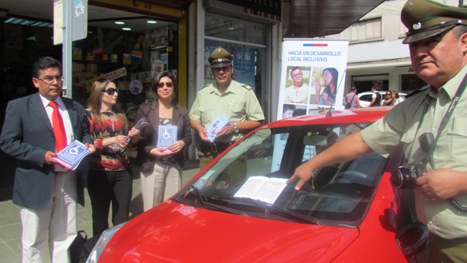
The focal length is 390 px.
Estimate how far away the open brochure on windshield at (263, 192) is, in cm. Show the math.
Opposite edges: (233, 196), (287, 179)
Real span ≈ 38.9 cm
Span in the image = √((287 − 233)² + (196 − 179)²) = 57 px
Distance = focal length × real span / span in the image = 390 × 38.9 / 57 = 266.2 cm
